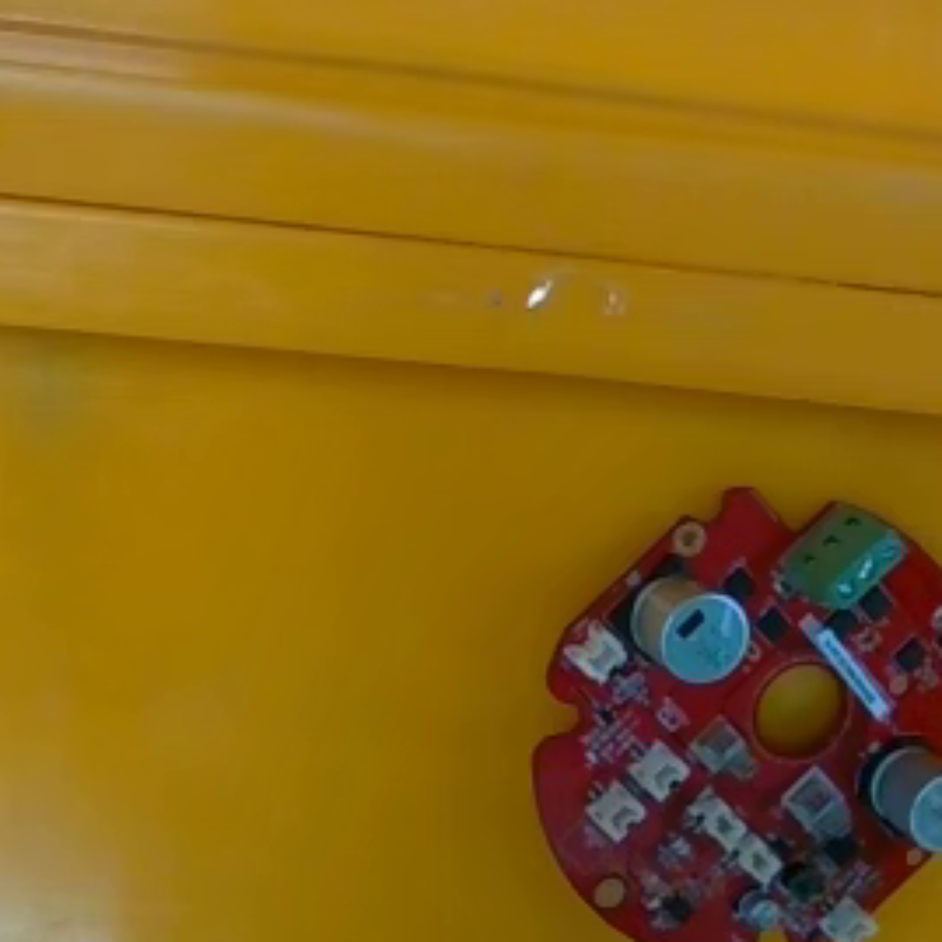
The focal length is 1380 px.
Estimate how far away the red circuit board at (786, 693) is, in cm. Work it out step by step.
Real size ≈ 9.0 cm
Edges: (606, 919), (910, 539)
Apparent size = √((910 - 606)² + (919 - 539)²) = 487 px
Distance from the camera = focal length × real size / apparent size = 1380 × 9.0 / 487 = 25.5 cm
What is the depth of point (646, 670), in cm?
24.8
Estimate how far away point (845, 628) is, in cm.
25.5
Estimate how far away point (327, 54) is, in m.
0.220
